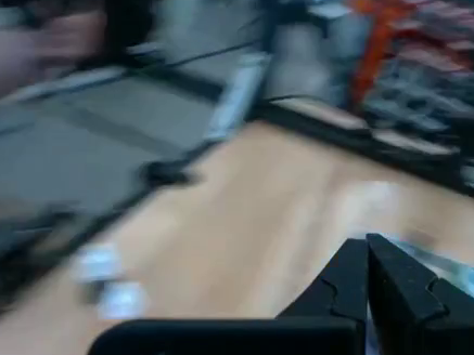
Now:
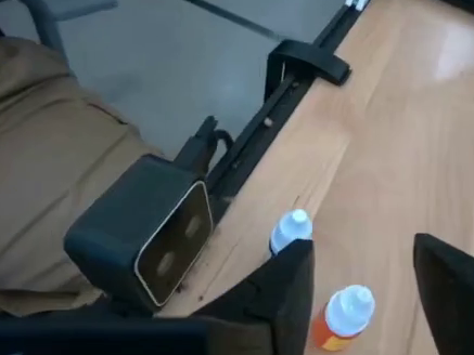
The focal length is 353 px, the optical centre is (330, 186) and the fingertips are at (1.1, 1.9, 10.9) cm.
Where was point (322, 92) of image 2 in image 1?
[170, 195]
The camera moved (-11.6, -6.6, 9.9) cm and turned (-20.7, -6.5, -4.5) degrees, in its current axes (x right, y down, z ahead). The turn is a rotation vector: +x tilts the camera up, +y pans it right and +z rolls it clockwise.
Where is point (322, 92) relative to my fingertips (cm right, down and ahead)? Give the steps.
Match in image 1: (170, 195)
Lens distortion: small
With the camera's turn undone = (170, 195) rotated by (20.7, 6.5, 4.5) degrees = (213, 54)
Parallax in x = 213 − 322 = -109 px
Pixels from centre = 213 − 330 = -117 px
Depth = (focal length × move right − pixels from centre × move ahead) / parallax = (353 × (-11.6) − (-117) × 9.9) / (-109) = (-4094.8 − (-1158.3)) / (-109) = -2936.5 / (-109) = 26.9 cm
Right of the camera = (x − centre x) × depth / focal length = (322 − 330) × 26.9 / 353 = -0.6 cm
Down from the camera = (y − centre y) × depth / focal length = (92 − 186) × 26.9 / 353 = -7.2 cm
Offset = (right, down, depth) − fingertips = (-0.6, -7.2, 26.9) − (1.1, 1.9, 10.9) = (-1.7, -9.1, 16.0) cm
Would the fingertips close on that exact spot? no
